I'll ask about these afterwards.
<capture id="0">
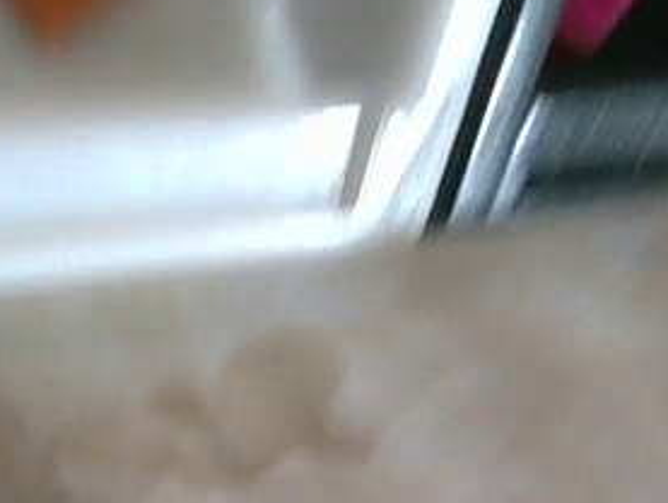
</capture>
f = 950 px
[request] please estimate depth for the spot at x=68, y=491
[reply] 6.4 inches.
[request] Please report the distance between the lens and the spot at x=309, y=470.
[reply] 7.2 inches.
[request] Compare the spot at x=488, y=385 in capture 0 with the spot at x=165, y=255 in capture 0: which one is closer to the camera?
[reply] The spot at x=165, y=255 in capture 0.
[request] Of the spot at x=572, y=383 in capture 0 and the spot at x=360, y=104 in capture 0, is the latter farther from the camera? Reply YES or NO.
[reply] NO.
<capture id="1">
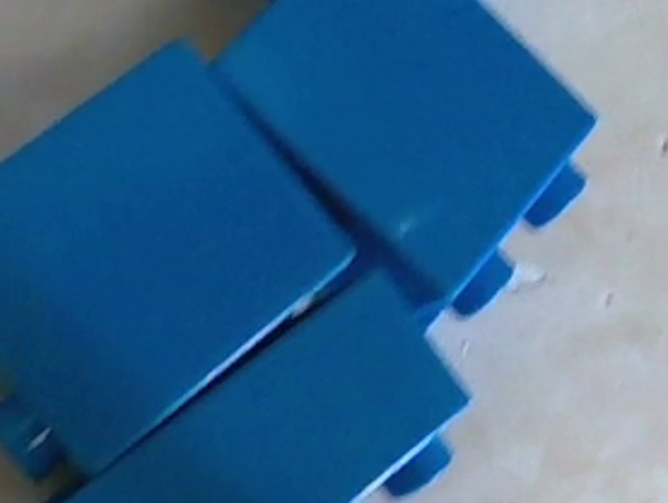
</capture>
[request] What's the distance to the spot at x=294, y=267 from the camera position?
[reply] 4.1 inches.
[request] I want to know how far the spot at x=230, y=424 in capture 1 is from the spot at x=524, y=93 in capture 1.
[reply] 2.1 inches.
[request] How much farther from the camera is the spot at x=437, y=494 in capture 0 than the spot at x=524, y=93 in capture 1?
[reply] 2.9 inches.
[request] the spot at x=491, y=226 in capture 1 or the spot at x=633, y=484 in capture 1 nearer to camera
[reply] The spot at x=491, y=226 in capture 1.
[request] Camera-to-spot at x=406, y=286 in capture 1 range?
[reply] 4.4 inches.
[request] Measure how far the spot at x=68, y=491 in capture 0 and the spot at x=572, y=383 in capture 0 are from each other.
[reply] 4.4 inches.
